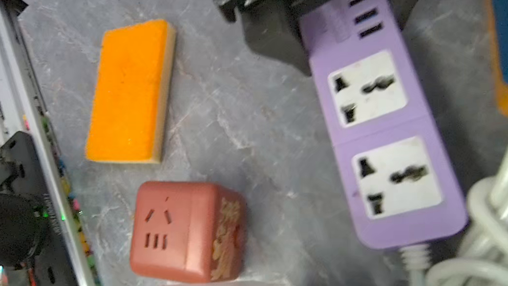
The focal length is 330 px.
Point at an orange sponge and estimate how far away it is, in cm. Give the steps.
Position in the image: (136, 63)
Opposite edges: (122, 161), (139, 24)
Span in pixels = sqrt((139 - 122)**2 + (161 - 24)**2) = 138 px
Real span ~ 11.3 cm
Distance = focal length * real span / span in pixels = 330 * 11.3 / 138 = 27.0 cm
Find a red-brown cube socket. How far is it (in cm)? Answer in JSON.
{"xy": [188, 238], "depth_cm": 19.1}
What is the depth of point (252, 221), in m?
0.231
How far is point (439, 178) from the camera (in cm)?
15.7
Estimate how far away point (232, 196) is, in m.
0.212
